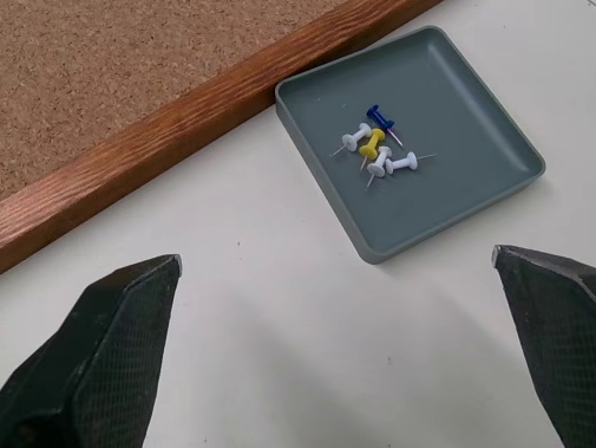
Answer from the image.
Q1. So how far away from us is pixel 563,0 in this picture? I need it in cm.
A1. 24.3 cm

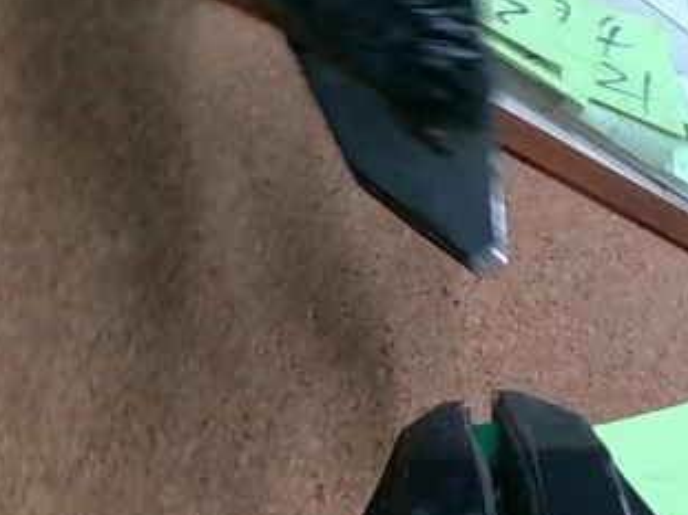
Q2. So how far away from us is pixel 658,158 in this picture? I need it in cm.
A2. 31.8 cm

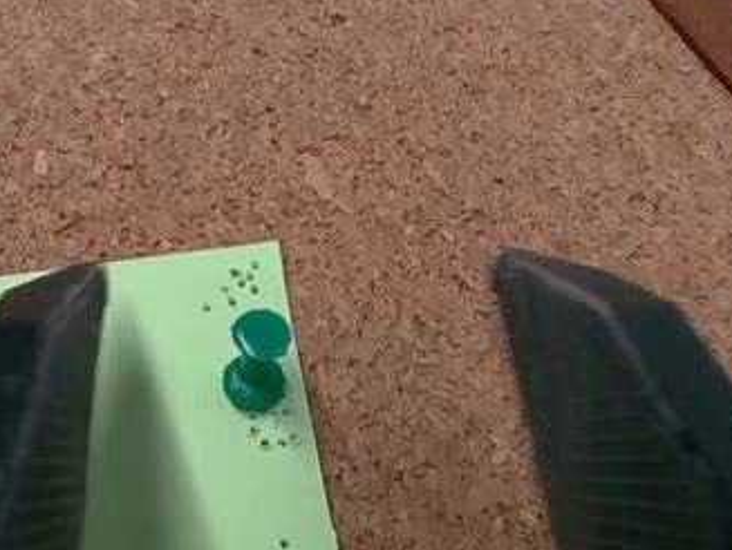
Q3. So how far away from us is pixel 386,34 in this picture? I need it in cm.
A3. 14.6 cm

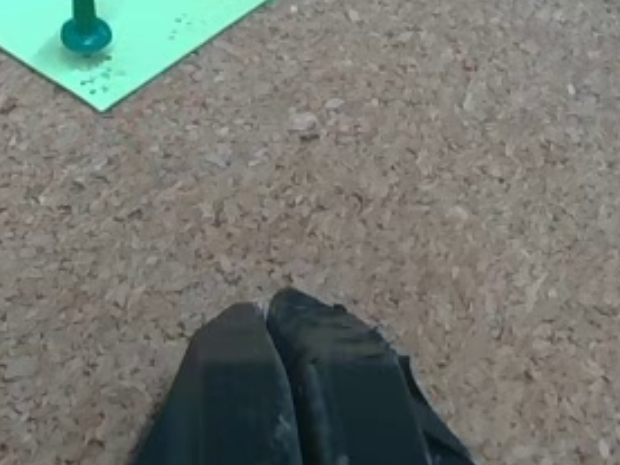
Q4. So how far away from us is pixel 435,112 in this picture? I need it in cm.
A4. 14.2 cm

